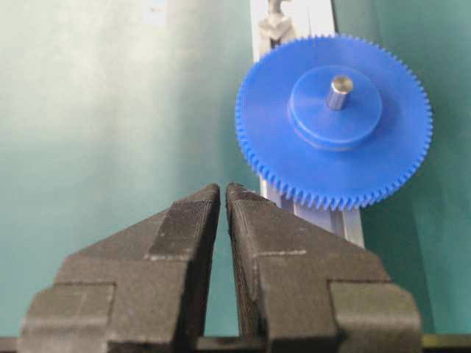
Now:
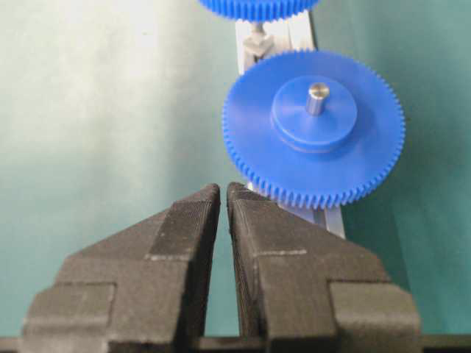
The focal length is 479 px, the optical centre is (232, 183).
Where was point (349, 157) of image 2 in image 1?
[372, 156]
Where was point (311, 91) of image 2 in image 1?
[334, 85]
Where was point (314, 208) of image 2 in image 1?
[332, 210]
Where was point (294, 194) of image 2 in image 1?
[312, 195]
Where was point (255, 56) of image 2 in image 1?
[271, 40]
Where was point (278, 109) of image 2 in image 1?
[296, 102]
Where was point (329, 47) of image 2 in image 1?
[351, 32]
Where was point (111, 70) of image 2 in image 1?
[117, 50]
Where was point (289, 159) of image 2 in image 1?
[307, 157]
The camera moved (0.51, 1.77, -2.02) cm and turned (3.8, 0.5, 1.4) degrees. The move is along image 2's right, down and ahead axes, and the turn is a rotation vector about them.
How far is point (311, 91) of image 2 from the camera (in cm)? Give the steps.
In image 1: (334, 85)
Lens distortion: small
With the camera's turn undone = (334, 85) rotated by (-3.8, -0.5, -1.4) degrees = (326, 115)
Parallax in y = 115 - 91 = 24 px
Pixels from centre = 115 - 183 = -68 px
Depth = (focal length × move down - pixels from centre × move ahead) / parallax = (479 × 1.77 - (-68) × (-2.02)) / 24 = (847.83 - 137.36) / 24 = 710.47 / 24 = 29.6 cm
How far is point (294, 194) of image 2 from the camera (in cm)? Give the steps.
In image 1: (312, 195)
Lens distortion: small
With the camera's turn undone = (312, 195) rotated by (-3.8, -0.5, -1.4) degrees = (309, 225)
Parallax in y = 225 - 194 = 31 px
Pixels from centre = 225 - 183 = 42 px
Depth = (focal length × move down - pixels from centre × move ahead) / parallax = (479 × 1.77 - 42 × (-2.02)) / 31 = (847.83 - (-84.84)) / 31 = 932.67 / 31 = 30.1 cm
